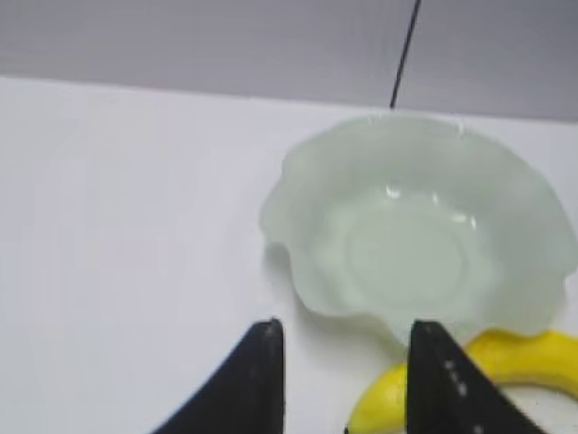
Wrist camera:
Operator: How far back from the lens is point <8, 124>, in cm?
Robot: 51.9 centimeters
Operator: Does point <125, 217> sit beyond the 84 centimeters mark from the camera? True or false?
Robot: false
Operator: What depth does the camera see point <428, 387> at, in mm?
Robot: 98 millimeters
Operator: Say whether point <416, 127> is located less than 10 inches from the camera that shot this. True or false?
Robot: false
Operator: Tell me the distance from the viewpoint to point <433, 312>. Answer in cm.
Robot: 41.3 centimeters
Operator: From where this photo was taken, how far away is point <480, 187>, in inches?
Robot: 18.6 inches
